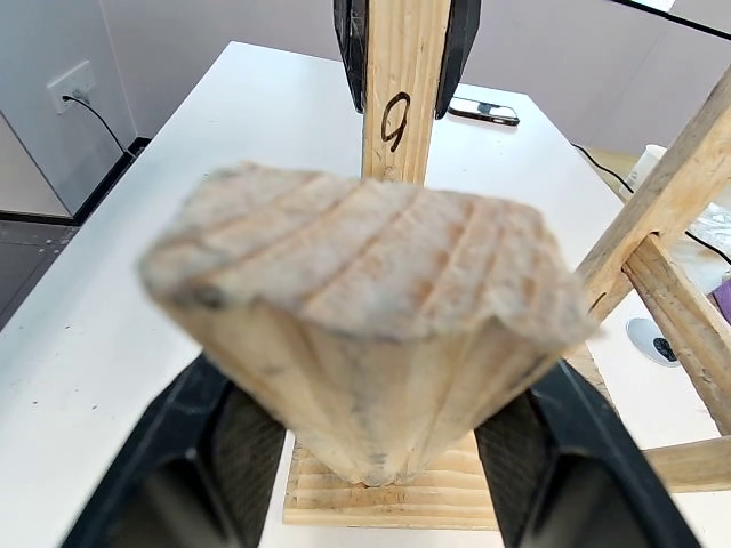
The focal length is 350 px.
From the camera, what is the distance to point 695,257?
0.444 m

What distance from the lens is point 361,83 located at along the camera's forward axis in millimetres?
149

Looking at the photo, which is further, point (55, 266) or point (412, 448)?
point (55, 266)

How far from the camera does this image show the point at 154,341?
25.3cm

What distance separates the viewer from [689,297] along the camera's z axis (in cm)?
16.3

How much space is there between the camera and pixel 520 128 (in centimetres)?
65.3

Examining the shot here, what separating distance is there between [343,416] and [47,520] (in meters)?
0.222

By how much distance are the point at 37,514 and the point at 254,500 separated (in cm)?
20.1

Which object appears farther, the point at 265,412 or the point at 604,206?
the point at 604,206

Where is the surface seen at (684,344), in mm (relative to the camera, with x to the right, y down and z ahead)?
(147, 27, 162)

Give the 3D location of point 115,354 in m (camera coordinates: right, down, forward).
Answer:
(-0.179, 0.047, 0.242)

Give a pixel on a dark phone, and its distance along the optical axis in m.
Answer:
(483, 112), 0.665 m

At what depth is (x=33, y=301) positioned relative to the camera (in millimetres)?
261

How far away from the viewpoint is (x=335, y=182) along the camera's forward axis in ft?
0.210

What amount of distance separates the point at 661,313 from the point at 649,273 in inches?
0.94

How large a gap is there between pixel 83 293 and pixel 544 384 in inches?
13.05

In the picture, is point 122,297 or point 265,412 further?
point 122,297

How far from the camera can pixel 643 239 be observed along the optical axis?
19.6cm
